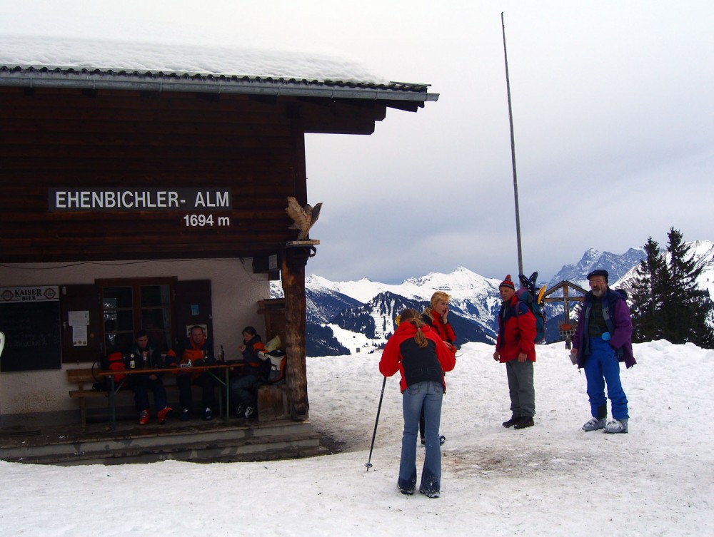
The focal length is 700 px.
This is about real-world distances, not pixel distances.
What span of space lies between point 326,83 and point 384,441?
4948 mm

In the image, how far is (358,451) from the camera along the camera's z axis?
360 inches

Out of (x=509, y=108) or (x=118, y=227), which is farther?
(x=509, y=108)

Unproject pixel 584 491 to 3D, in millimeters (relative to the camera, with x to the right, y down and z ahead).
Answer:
(1938, 1904, 5980)

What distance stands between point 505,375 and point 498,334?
5075mm

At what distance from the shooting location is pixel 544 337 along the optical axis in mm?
8984

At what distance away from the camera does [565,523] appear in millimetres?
5270

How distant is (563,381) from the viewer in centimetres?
1237

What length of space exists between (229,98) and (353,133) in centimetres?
200

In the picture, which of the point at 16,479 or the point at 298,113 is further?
the point at 298,113

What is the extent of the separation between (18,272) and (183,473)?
17.2ft

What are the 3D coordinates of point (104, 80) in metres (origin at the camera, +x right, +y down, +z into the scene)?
(-2.87, -2.13, 7.97)

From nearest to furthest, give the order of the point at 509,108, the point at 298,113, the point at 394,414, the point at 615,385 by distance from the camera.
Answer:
the point at 615,385 → the point at 298,113 → the point at 394,414 → the point at 509,108

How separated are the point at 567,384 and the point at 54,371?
8338mm

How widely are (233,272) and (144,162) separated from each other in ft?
10.3

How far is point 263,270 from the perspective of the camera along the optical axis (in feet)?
37.0

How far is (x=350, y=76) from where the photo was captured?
9.12m

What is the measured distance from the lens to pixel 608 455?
23.4 ft

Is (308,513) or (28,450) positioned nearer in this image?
(308,513)

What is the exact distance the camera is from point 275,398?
9.95 meters

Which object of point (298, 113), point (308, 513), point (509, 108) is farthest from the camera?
point (509, 108)

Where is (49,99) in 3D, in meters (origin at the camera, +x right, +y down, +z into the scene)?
(-3.81, -2.10, 8.71)

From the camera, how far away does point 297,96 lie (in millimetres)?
9422
